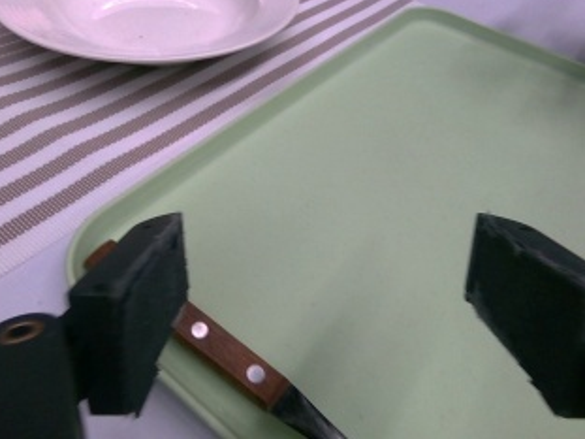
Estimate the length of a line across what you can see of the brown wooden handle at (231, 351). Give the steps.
Real size ≈ 1.2 cm
Opposite edges: (218, 369), (240, 341)
Apparent size = √((240 − 218)² + (369 − 341)²) = 36 px
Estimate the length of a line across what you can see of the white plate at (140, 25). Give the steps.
Real size ≈ 17.1 cm
Opposite edges: (4, 25), (284, 25)
Apparent size = 284 − 4 = 280 px
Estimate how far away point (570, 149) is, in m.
0.269
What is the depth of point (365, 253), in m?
0.197
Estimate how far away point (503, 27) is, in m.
0.389
